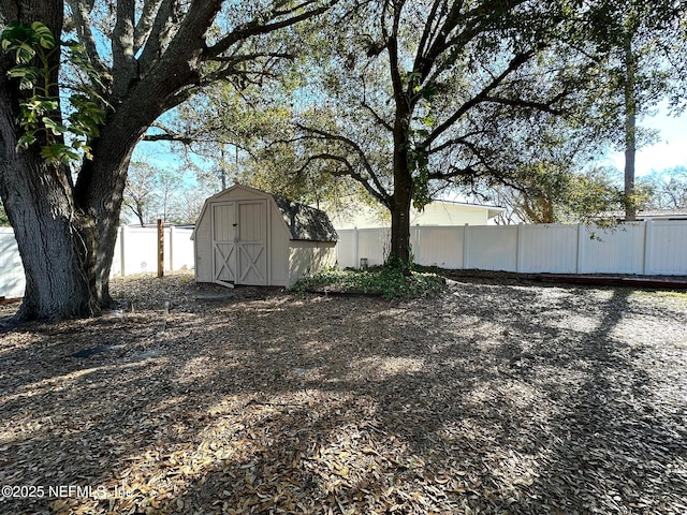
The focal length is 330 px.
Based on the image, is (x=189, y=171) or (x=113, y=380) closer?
(x=113, y=380)

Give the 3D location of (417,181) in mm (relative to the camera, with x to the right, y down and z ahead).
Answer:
(1615, -1662, 7289)

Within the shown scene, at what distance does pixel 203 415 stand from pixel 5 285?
7058mm

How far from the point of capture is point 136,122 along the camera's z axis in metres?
4.62

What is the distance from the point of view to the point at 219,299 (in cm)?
664

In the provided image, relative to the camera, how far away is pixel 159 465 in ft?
5.77

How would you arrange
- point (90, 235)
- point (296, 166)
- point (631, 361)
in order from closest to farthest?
point (631, 361)
point (90, 235)
point (296, 166)

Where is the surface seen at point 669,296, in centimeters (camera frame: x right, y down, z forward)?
(649, 78, 661)

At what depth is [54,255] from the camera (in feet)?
14.0

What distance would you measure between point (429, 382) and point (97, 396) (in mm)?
2644

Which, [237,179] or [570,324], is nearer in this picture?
[570,324]

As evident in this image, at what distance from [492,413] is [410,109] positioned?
6.30 metres

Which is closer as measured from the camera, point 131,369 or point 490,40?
point 131,369

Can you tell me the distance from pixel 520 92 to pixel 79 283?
27.4ft

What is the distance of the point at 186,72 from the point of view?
451cm

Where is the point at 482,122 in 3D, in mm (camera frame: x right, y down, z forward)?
(3080, -2985, 7355)

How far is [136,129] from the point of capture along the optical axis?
15.3 ft

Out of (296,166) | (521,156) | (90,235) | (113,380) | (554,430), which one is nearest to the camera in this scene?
(554,430)

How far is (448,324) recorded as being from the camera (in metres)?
4.75

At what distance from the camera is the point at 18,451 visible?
1.88 meters

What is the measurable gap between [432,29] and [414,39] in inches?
15.7

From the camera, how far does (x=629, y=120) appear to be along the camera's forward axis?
22.1ft

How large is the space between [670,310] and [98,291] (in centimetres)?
902
